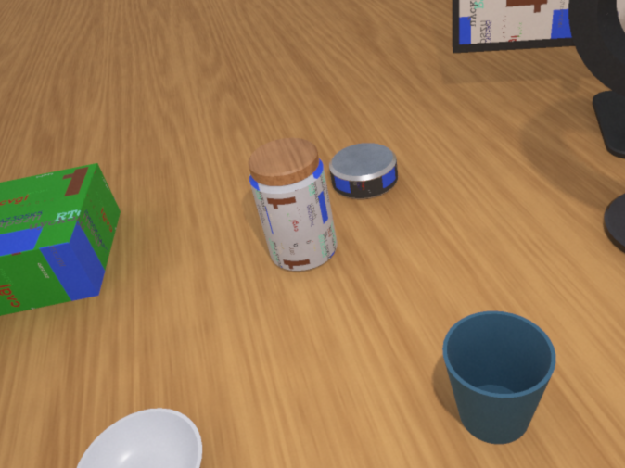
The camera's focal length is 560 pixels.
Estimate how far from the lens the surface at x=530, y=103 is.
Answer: Close to 31.8 inches.
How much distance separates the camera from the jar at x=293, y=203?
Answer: Somewhere near 21.5 inches.
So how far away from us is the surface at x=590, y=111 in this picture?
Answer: About 30.1 inches.
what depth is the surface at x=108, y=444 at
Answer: Approximately 18.0 inches.
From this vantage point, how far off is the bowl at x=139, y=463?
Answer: Depth: 17.9 inches.
